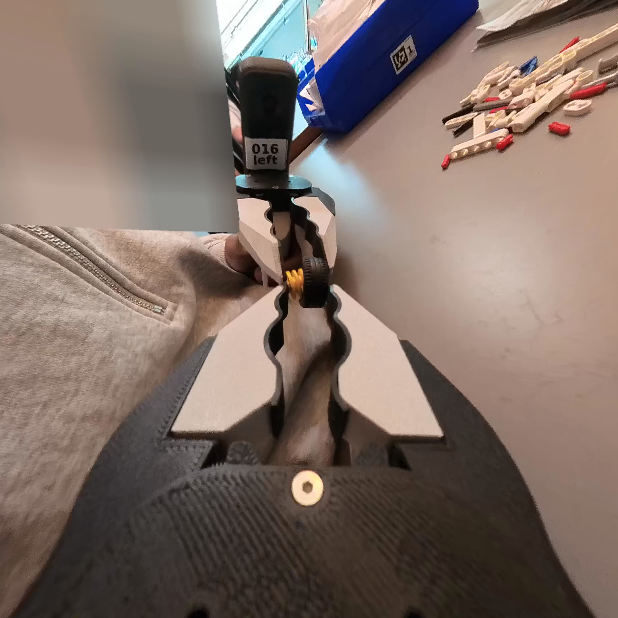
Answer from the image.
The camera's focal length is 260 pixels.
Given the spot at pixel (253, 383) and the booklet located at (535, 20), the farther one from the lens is the booklet located at (535, 20).
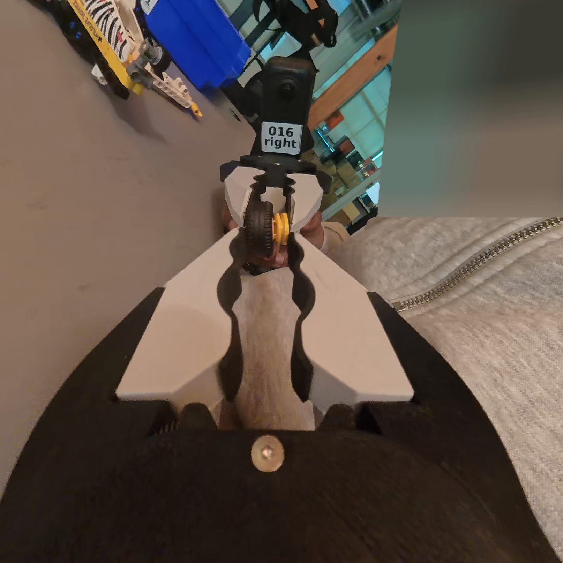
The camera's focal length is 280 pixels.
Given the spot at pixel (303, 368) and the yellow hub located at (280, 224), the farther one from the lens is the yellow hub located at (280, 224).
